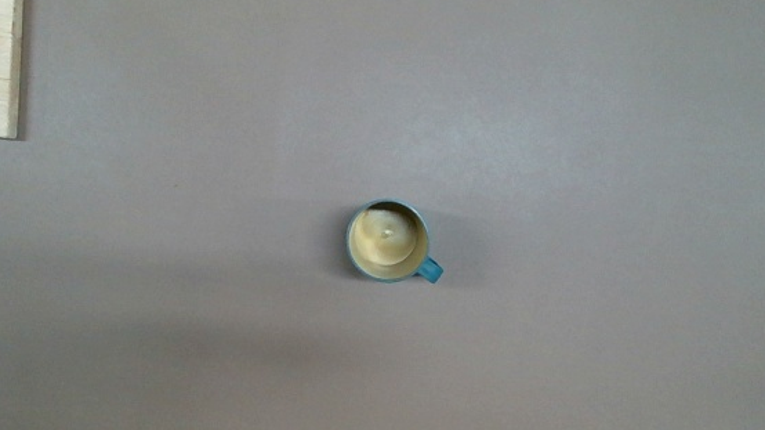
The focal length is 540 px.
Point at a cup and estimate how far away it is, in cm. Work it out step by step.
Pixel: (388, 234)
Opposite edges: (345, 239), (428, 241)
Apparent span = sqrt((428 - 345)^2 + (241 - 239)^2) = 83 px
True span ≈ 9.2 cm
Distance = focal length * true span / apparent span = 540 * 9.2 / 83 = 59.9 cm
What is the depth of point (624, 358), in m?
0.64
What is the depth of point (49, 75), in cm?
59.6
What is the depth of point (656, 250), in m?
0.62
